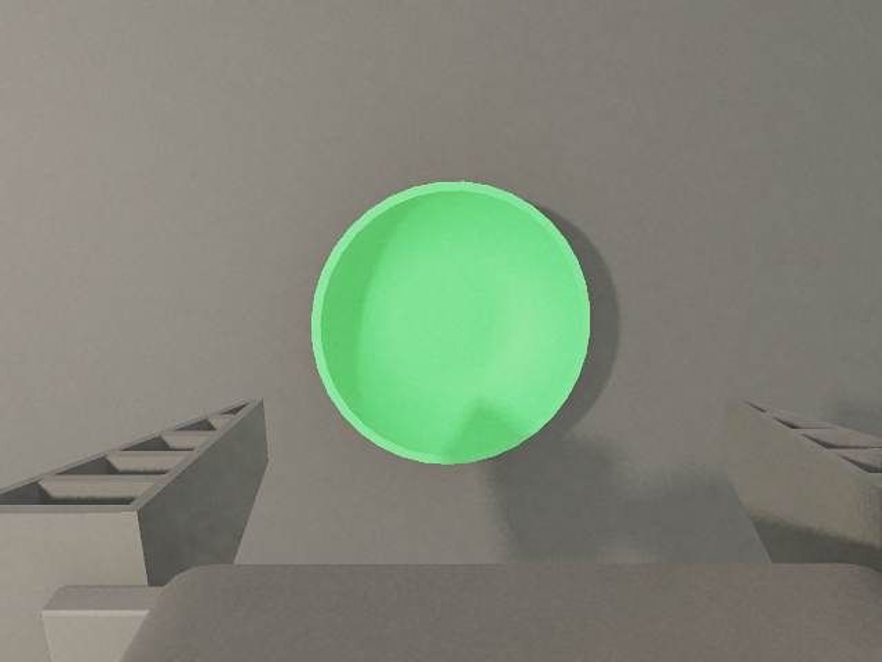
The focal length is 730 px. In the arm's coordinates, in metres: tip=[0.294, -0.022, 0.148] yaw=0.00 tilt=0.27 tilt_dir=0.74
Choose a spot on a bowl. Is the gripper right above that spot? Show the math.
Bowl: pixel (451, 323)
Going straight down, the gripper lands at: (419, 354)
Offset right in the picture ≈ 0.012 m
Offset up in the picture ≈ 0.012 m
Picture right, in the arm's axes = (cos(yaw), sin(yaw)) = (cos(0.00), sin(0.00)) = (1.000, 0.000)
Picture up, in the arm's axes = (-sin(yaw), cos(yaw)) = (0.000, 1.000)
Move = offset right * picture right + offset up * picture up = 0.012 * (1.000, 0.000) + 0.012 * (0.000, 1.000) = (0.012, 0.012) m
New position = tip + move = (0.294, -0.022) + (0.012, 0.012) = (0.306, -0.010) m
Distance to move = sqrt(0.012^2 + 0.012^2) = 0.017 m
Lined up (within 0.02 m)? 0.017 < 0.02, so yes
